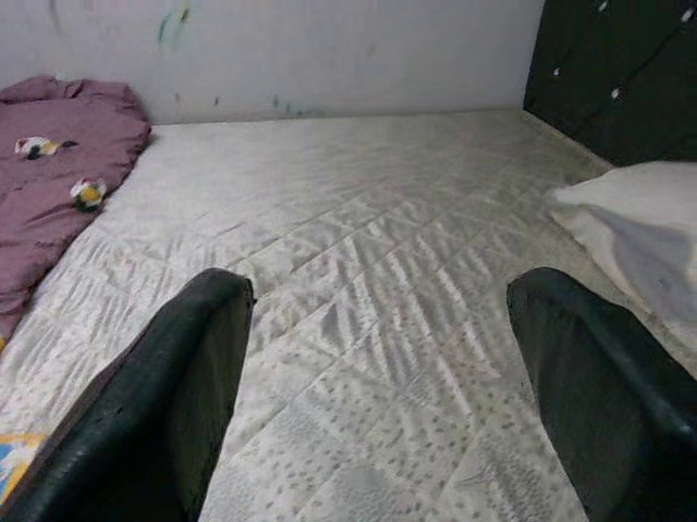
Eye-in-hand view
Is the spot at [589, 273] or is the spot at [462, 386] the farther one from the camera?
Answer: the spot at [589, 273]
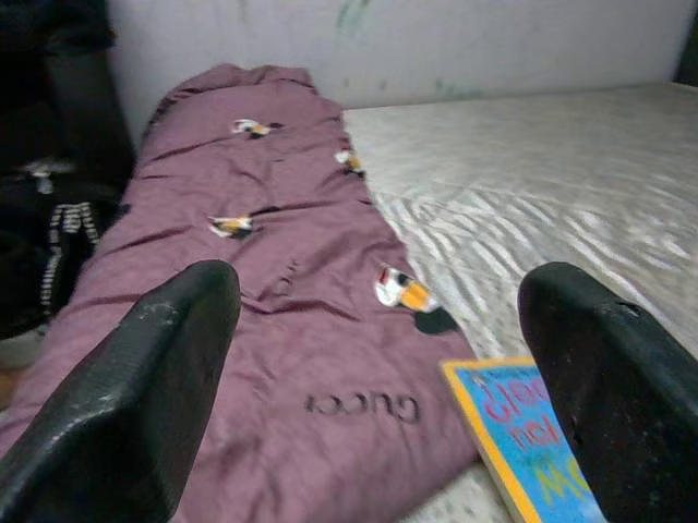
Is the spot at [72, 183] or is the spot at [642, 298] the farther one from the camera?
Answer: the spot at [72, 183]
